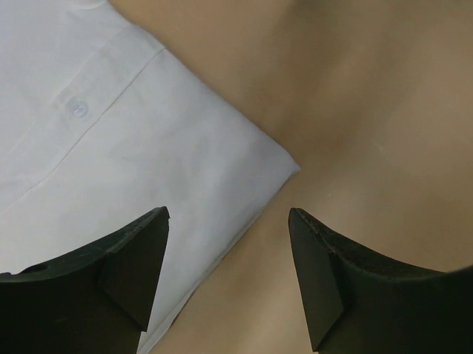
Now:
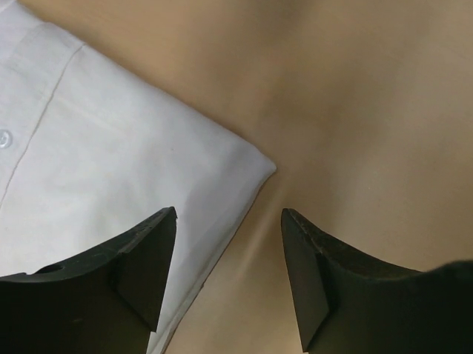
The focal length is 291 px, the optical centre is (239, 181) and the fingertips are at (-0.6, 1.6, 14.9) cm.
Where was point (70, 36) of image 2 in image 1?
[154, 39]
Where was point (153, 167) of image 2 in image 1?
[203, 154]
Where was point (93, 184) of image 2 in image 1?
[149, 160]
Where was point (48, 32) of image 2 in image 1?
[138, 33]
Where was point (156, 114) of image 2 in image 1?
[212, 112]
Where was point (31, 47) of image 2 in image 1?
[124, 41]
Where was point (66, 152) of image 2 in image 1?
[132, 130]
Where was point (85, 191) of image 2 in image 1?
[142, 164]
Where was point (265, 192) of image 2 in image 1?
[287, 187]
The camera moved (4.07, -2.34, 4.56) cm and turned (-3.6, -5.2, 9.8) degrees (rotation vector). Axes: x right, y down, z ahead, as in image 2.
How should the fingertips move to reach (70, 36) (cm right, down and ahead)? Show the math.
Same point in image 1: (154, 39)
Lens distortion: small
Without the rotation = (154, 39) rotated by (3.6, 5.2, -9.8) degrees = (155, 34)
Disparity in x = 155 − 70 = 85 px
Pixels from centre = 155 − 239 = -84 px
Depth = (focal length × move right − pixels from centre × move ahead) ÷ disparity = (291 × 4.07 − (-84) × 4.56) ÷ 85 = (1184.37 − (-383.04)) ÷ 85 = 1567.41 ÷ 85 = 18.4 cm
Right of the camera ≈ -10.9 cm
Down from the camera ≈ -9.3 cm
Offset = (right, down, depth) − fingertips = (-10.9, -9.3, 18.4) − (-0.6, 1.6, 14.9) = (-10.3, -10.9, 3.5) cm
Between the fingers? no
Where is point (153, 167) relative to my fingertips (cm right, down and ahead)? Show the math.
Same point in image 1: (203, 154)
Lens distortion: small
Without the rotation = (203, 154) rotated by (3.6, 5.2, -9.8) degrees = (224, 140)
Disparity in x = 224 − 153 = 71 px
Pixels from centre = 224 − 239 = -15 px
Depth = (focal length × move right − pixels from centre × move ahead) ÷ disparity = (291 × 4.07 − (-15) × 4.56) ÷ 71 = (1184.37 − (-68.4)) ÷ 71 = 1252.77 ÷ 71 = 17.6 cm
Right of the camera = (x − centre x) × depth ÷ focal length = (153 − 239) × 17.6 ÷ 291 = -5.2 cm
Down from the camera = (y − centre y) × depth ÷ focal length = (167 − 181) × 17.6 ÷ 291 = -0.8 cm
Offset = (right, down, depth) − fingertips = (-5.2, -0.8, 17.6) − (-0.6, 1.6, 14.9) = (-4.6, -2.4, 2.7) cm
Between the fingers? no
